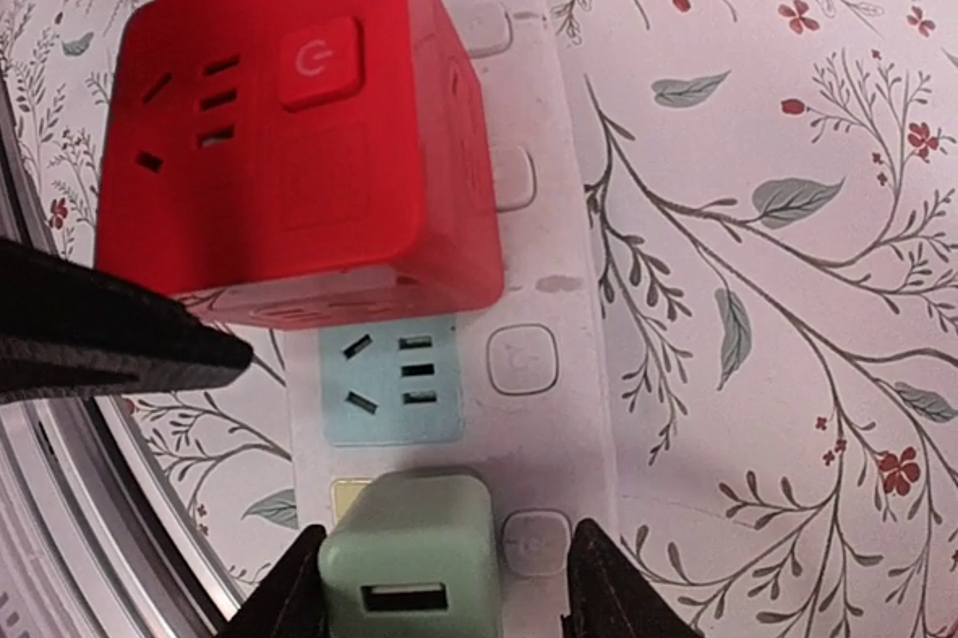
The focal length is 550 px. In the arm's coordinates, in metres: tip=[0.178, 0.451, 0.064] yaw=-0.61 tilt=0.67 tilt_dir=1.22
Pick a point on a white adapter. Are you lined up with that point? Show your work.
White adapter: pixel (495, 392)
Going straight down, the gripper lands at: (448, 549)
Offset right in the picture ≈ 0.007 m
Offset up in the picture ≈ 0.030 m
Picture right, in the arm's axes = (cos(yaw), sin(yaw)) = (cos(-0.61), sin(-0.61)) = (0.820, -0.573)
Picture up, in the arm's axes = (-sin(yaw), cos(yaw)) = (0.573, 0.820)
Move = offset right × picture right + offset up × picture up = 0.007 × (0.820, -0.573) + 0.030 × (0.573, 0.820) = (0.023, 0.021) m
Goal = tip + move = (0.178, 0.451) + (0.023, 0.021) = (0.201, 0.472) m
Length of the move = √(0.023² + 0.021²) = 0.031 m
Lined up (within 0.02 m)? 0.031 ≥ 0.02, so no
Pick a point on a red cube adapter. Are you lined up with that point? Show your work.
Red cube adapter: pixel (297, 178)
Going straight down, the gripper lands at: (448, 549)
Offset right in the picture ≈ -0.011 m
Offset up in the picture ≈ 0.059 m
Picture right, in the arm's axes = (cos(yaw), sin(yaw)) = (cos(-0.61), sin(-0.61)) = (0.820, -0.573)
Picture up, in the arm's axes = (-sin(yaw), cos(yaw)) = (0.573, 0.820)
Move = offset right × picture right + offset up × picture up = -0.011 × (0.820, -0.573) + 0.059 × (0.573, 0.820) = (0.025, 0.055) m
Goal = tip + move = (0.178, 0.451) + (0.025, 0.055) = (0.203, 0.506) m
Length of the move = √(0.025² + 0.055²) = 0.060 m
Lined up (within 0.02 m)? 0.060 ≥ 0.02, so no
